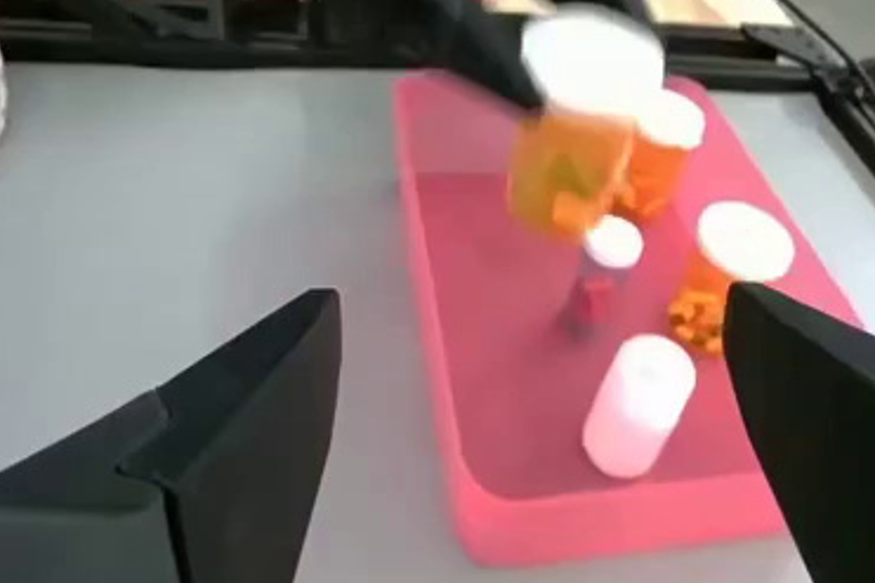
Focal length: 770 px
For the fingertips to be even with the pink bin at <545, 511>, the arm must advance 103 millimetres.
